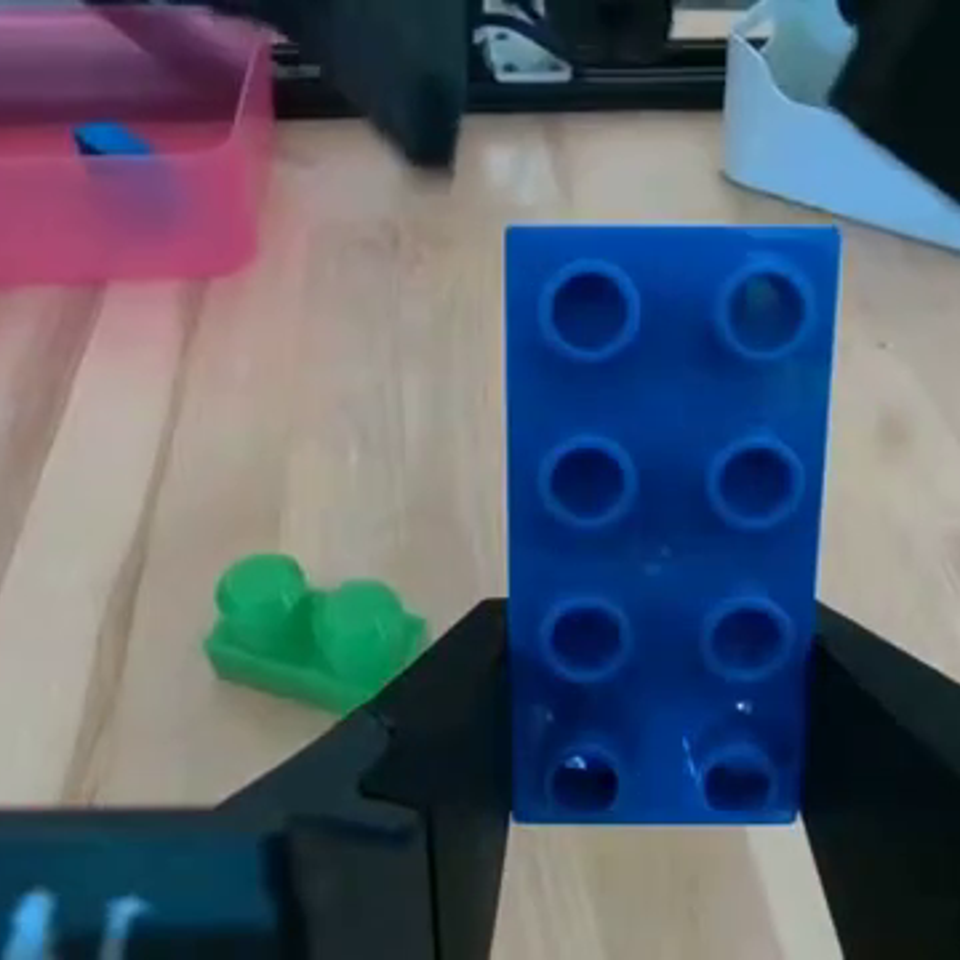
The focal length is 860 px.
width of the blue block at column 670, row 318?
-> 3.1 cm
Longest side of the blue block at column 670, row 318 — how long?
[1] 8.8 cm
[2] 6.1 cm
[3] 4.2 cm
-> [2] 6.1 cm
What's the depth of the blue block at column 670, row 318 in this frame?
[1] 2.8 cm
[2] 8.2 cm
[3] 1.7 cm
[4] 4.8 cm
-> [2] 8.2 cm
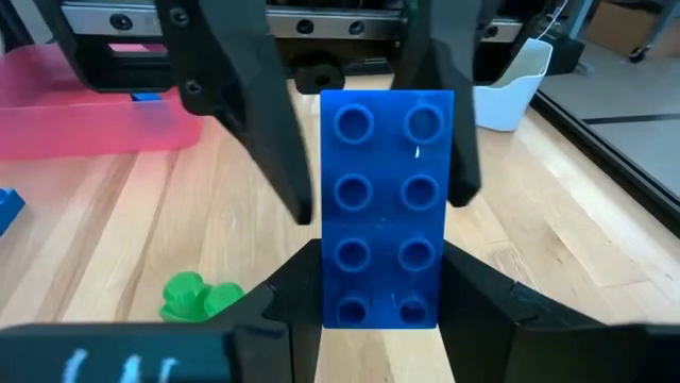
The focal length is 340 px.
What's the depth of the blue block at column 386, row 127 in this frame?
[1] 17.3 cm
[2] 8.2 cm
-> [2] 8.2 cm
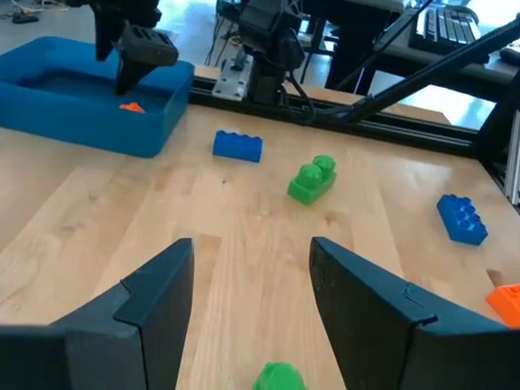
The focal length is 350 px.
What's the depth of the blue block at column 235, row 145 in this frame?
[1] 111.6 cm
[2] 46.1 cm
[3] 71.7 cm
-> [2] 46.1 cm
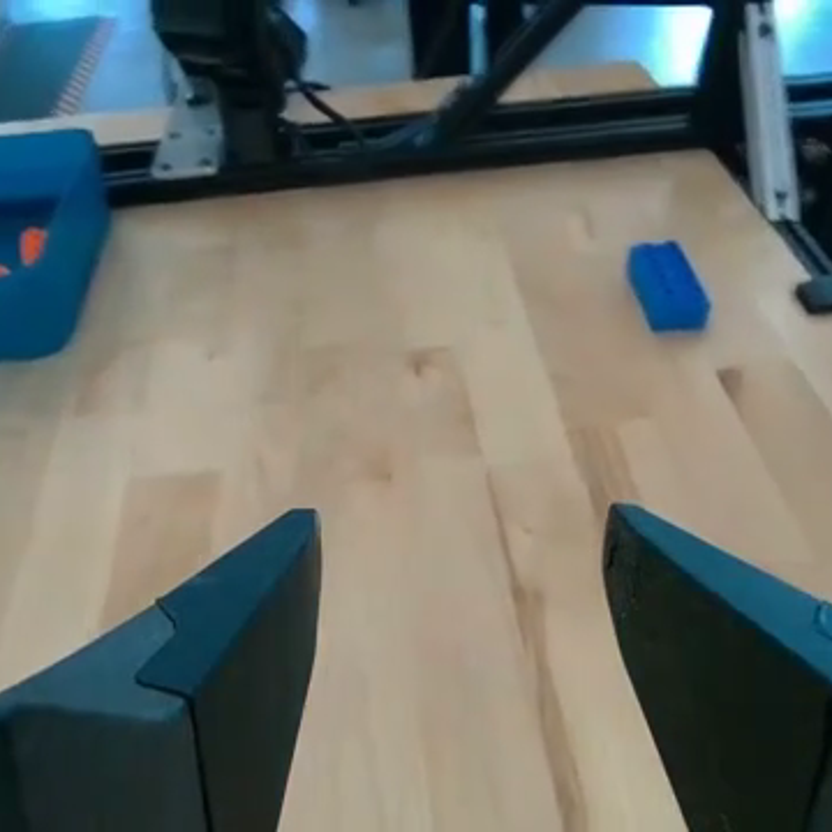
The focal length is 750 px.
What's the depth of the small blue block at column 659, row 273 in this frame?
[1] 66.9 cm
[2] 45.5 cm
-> [2] 45.5 cm
